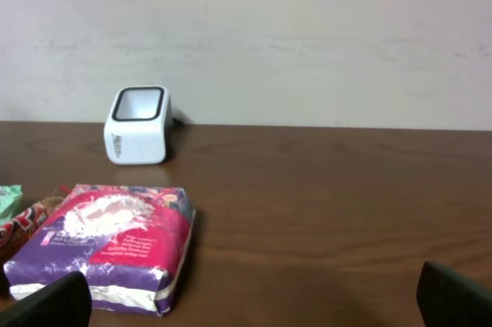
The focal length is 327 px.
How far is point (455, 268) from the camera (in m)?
0.309
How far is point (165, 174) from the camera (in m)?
0.467
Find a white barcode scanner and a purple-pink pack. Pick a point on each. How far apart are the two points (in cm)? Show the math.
White barcode scanner: at (137, 123), depth ≈ 46.9 cm
Purple-pink pack: at (104, 246), depth ≈ 26.3 cm
Offset in the image plane ≈ 14.1 cm
Depth offset = 46.9 - 26.3 = 20.6 cm
Straight-line distance = sqrt(offset in the image plane^2 + depth offset^2) = sqrt(14.1^2 + 20.6^2) = 25.0 cm
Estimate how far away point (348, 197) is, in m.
0.412
